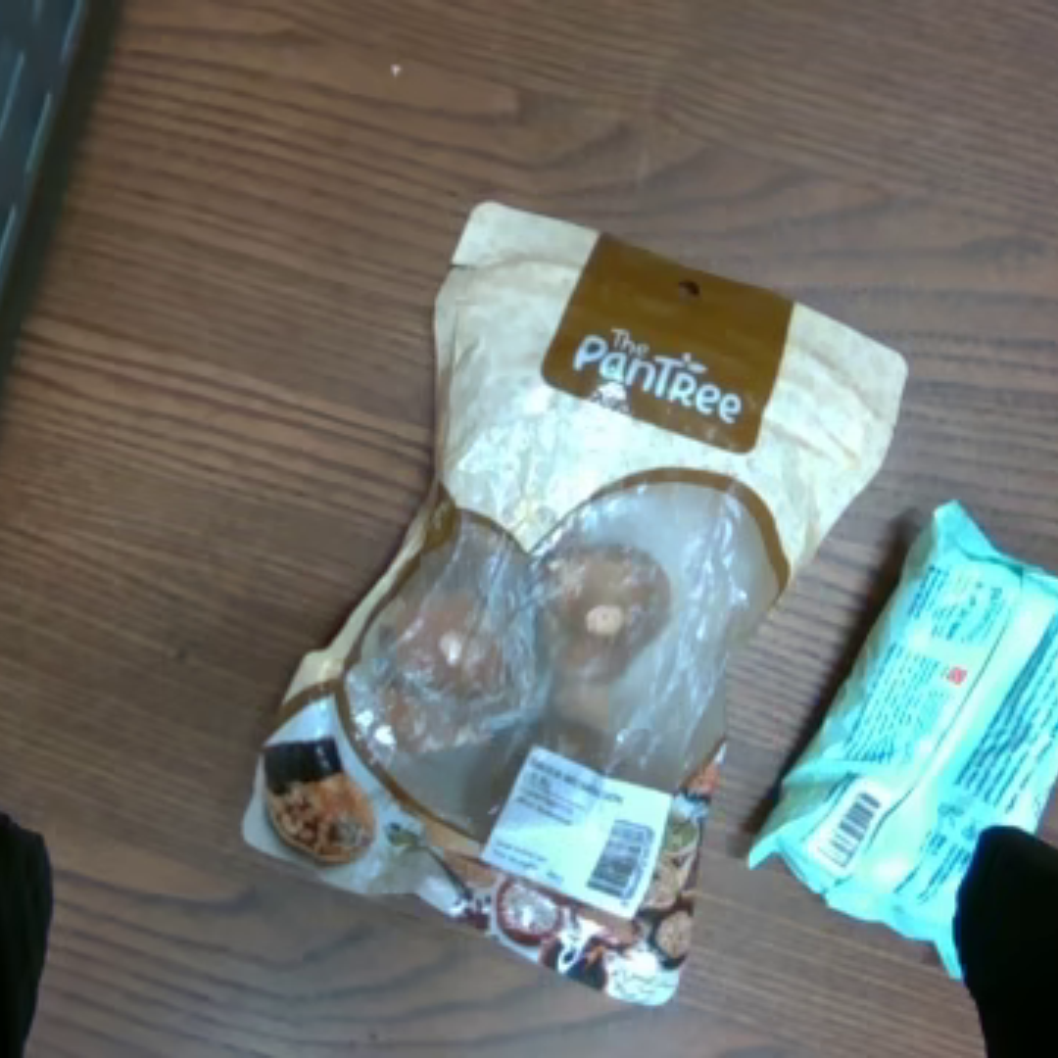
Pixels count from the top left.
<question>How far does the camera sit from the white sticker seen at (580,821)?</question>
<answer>It's roughly 28.0 centimetres from the lens.</answer>
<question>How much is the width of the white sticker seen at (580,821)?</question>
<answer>I'd estimate 4.6 centimetres.</answer>
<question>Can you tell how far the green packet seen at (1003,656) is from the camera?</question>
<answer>Depth: 28.7 centimetres.</answer>
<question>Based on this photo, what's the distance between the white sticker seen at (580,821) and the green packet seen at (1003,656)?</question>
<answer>13.7 centimetres or so.</answer>
